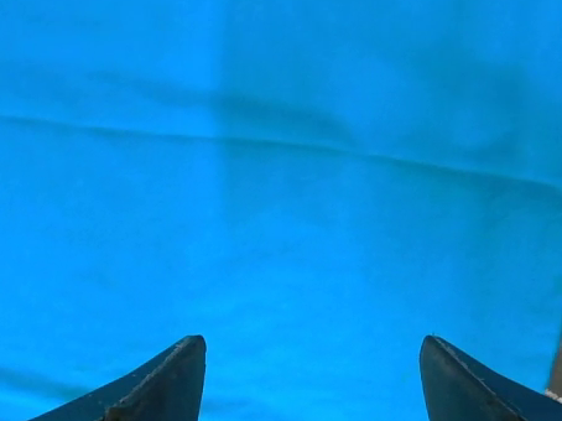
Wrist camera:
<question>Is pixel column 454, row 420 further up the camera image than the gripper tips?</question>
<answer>Nope</answer>
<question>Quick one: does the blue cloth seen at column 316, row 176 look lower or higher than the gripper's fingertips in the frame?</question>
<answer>Higher</answer>
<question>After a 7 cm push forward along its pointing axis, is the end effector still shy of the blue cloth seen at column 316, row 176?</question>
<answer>Yep</answer>
